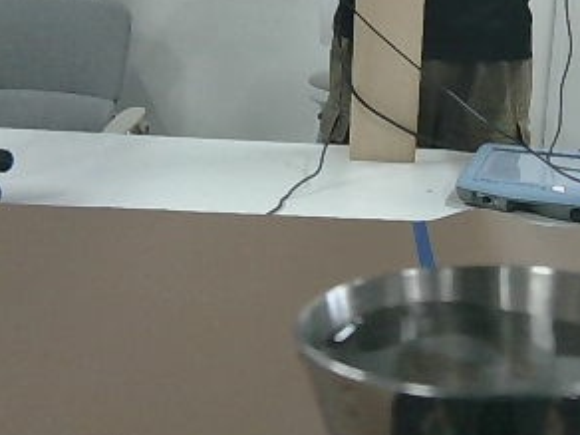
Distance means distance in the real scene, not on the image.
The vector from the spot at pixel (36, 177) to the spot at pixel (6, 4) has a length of 127 cm.
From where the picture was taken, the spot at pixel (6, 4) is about 228 cm away.
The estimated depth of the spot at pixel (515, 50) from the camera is 164 cm.
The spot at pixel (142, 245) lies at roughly 63 cm from the camera.
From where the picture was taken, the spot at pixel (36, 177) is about 116 cm away.
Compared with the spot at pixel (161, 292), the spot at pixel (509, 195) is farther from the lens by 50 cm.
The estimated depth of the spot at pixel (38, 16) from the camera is 229 cm.
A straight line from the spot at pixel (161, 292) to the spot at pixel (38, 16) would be 189 cm long.
